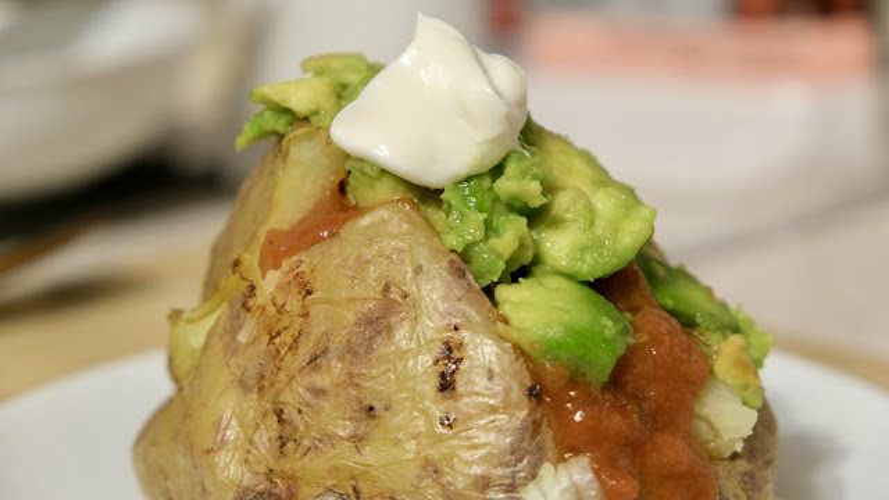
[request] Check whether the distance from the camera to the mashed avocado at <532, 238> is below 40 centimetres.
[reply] yep
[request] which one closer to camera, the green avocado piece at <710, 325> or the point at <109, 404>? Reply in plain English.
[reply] It's the green avocado piece at <710, 325>.
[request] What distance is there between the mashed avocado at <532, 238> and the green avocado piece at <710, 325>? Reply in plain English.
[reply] Somewhere around 3.1 centimetres.
